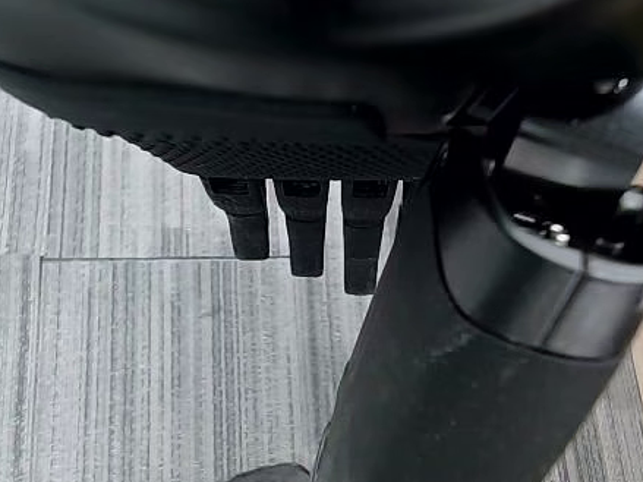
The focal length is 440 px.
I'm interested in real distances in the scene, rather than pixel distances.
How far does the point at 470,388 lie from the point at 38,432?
619 millimetres

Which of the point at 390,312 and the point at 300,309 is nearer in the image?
the point at 390,312

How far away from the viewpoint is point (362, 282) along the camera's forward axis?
0.170m

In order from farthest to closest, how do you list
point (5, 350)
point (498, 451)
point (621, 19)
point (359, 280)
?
point (5, 350) > point (359, 280) > point (498, 451) > point (621, 19)

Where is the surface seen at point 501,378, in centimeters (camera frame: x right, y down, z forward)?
(2.5, 1.9, 6.0)

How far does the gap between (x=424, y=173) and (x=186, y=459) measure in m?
0.572

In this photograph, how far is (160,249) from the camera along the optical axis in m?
0.619

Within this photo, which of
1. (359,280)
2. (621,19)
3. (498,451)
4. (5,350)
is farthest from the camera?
(5,350)

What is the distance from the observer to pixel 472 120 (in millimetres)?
59

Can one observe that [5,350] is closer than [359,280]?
No

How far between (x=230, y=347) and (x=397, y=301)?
0.549 metres

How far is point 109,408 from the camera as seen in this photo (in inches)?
21.58

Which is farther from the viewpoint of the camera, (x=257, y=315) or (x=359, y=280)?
(x=257, y=315)

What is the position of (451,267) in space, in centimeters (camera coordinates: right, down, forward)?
(1.8, 0.4, 6.0)

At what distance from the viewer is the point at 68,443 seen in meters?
0.533

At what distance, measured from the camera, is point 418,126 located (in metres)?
0.061

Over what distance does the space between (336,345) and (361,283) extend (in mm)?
448

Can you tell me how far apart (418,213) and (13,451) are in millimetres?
636

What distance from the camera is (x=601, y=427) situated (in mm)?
610

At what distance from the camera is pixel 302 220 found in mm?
152

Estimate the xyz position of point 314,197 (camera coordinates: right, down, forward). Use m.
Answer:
(-0.002, -0.013, 0.137)

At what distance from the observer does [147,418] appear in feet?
1.805

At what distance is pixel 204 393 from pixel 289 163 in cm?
54.6
